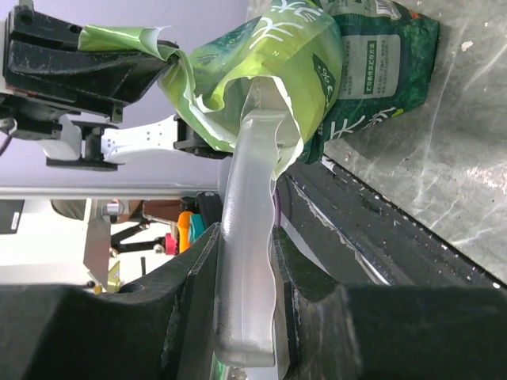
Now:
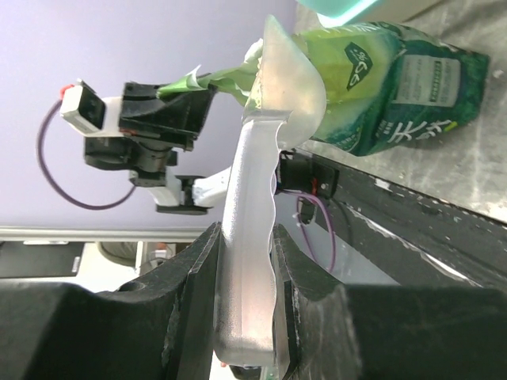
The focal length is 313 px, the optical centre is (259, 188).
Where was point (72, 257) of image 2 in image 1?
[11, 213]
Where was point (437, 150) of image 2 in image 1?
[386, 136]
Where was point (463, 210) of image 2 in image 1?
[403, 214]
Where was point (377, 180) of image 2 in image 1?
[323, 158]
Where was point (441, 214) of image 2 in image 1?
[381, 213]
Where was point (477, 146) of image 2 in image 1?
[429, 139]
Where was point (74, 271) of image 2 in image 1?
[13, 228]
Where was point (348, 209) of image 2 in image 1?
[292, 185]
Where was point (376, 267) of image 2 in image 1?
[313, 255]
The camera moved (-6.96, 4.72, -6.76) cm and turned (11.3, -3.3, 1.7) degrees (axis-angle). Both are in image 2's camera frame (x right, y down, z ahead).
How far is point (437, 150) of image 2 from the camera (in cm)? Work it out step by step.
Match in image 1: (386, 136)
Lens distortion: small
With the camera's turn undone = (386, 136) rotated by (-11.3, 3.3, -1.7) degrees = (405, 194)
Disparity in y = 194 − 150 = 44 px
Pixels from centre = 194 − 188 = 6 px
Depth = (focal length × move down − pixels from centre × move ahead) / disparity = (313 × 4.72 − 6 × (-6.76)) / 44 = (1477.36 − (-40.56)) / 44 = 1517.92 / 44 = 34.5 cm
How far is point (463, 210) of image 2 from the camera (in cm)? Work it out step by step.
Match in image 1: (403, 214)
Lens distortion: small
With the camera's turn undone = (403, 214) rotated by (-11.3, 3.3, -1.7) degrees = (433, 275)
Disparity in y = 275 − 210 = 65 px
Pixels from centre = 275 − 188 = 87 px
Depth = (focal length × move down − pixels from centre × move ahead) / disparity = (313 × 4.72 − 87 × (-6.76)) / 65 = (1477.36 − (-588.12)) / 65 = 2065.48 / 65 = 31.8 cm
